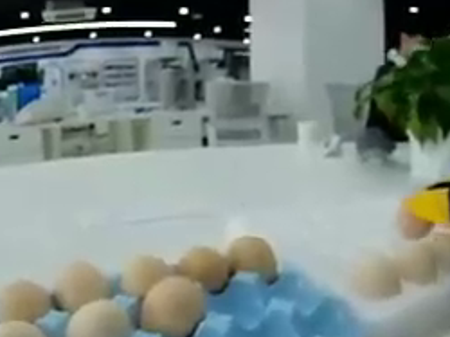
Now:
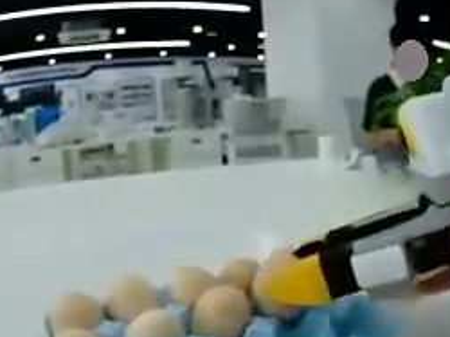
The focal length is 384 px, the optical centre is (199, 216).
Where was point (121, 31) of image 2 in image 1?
[106, 10]
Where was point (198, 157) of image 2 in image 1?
[178, 139]
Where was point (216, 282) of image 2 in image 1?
[170, 272]
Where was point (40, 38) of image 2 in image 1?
[24, 16]
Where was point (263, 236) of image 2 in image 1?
[232, 223]
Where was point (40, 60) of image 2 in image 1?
[24, 38]
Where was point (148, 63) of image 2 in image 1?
[133, 44]
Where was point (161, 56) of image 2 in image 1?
[146, 37]
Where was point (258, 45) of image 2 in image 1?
[244, 29]
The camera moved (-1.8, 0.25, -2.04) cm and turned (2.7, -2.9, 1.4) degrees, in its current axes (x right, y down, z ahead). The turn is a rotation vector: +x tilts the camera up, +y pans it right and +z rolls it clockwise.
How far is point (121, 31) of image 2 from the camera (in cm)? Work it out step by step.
In image 1: (106, 10)
Lens distortion: too large to triangulate
Depth by eye ≈ 564.0 cm
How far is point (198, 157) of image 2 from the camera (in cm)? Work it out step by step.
In image 1: (178, 139)
Lens distortion: small
Corrected for the turn = (178, 139) rotated by (-2.7, 2.9, -1.4) degrees = (196, 158)
Parallax in x = 196 − 198 = -2 px, too small to triangulate
Depth by eye ≈ 293.3 cm
